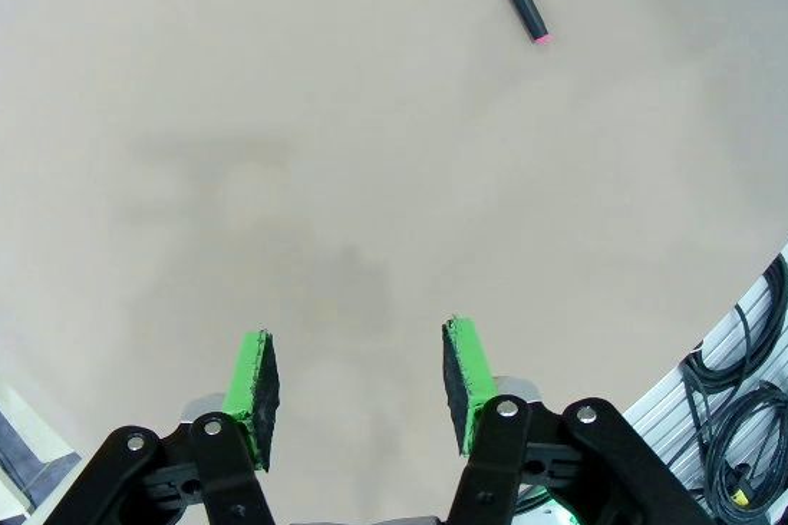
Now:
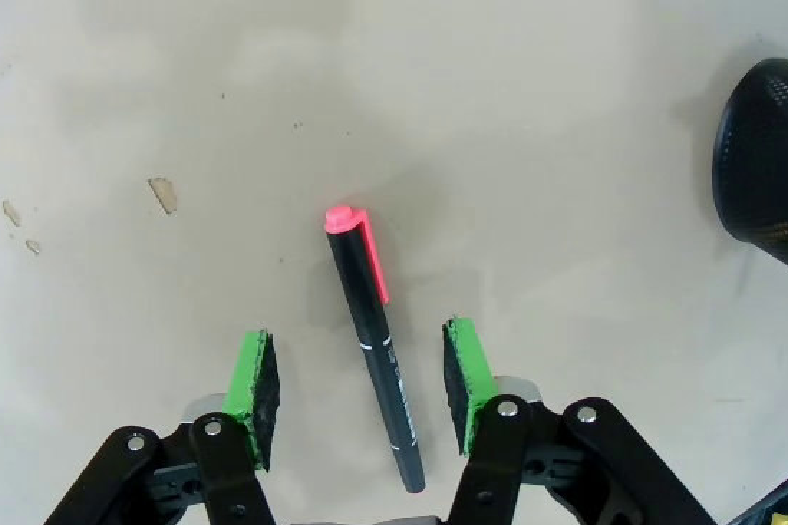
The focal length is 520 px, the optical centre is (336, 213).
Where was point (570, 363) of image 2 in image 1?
out of view
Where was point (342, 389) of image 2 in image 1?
out of view
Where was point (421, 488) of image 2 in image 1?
[545, 32]
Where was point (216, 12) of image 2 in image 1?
out of view
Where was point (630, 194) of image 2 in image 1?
out of view
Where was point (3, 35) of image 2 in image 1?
out of view
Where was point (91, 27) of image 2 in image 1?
out of view
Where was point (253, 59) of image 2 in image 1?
out of view
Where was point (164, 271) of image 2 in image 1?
out of view
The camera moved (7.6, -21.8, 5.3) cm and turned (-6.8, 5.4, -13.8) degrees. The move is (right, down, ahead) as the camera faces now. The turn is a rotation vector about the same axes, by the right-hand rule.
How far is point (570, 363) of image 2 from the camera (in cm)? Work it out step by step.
Same point in image 1: out of view, so can't triangulate
Depth ≈ 18.9 cm
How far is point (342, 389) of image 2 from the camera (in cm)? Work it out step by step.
Same point in image 1: out of view, so can't triangulate
Depth ≈ 18.6 cm
